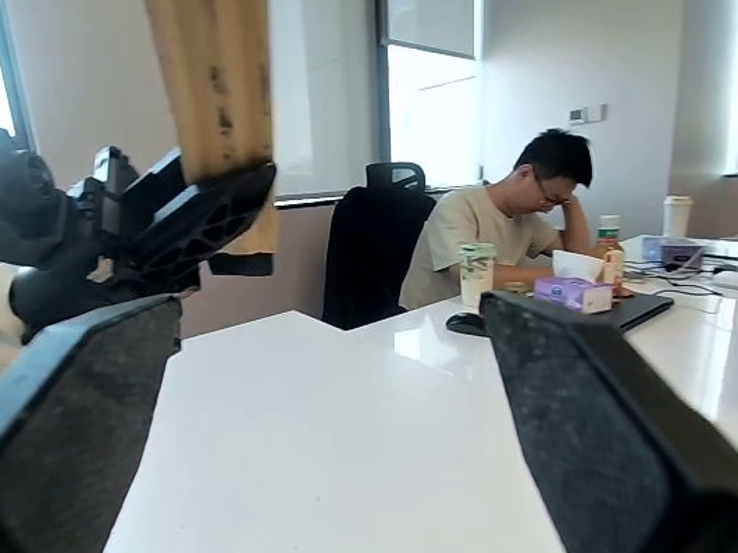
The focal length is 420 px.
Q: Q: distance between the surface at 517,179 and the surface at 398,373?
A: 83.1 cm
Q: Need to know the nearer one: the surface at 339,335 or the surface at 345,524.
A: the surface at 345,524
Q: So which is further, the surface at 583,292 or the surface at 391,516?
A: the surface at 583,292
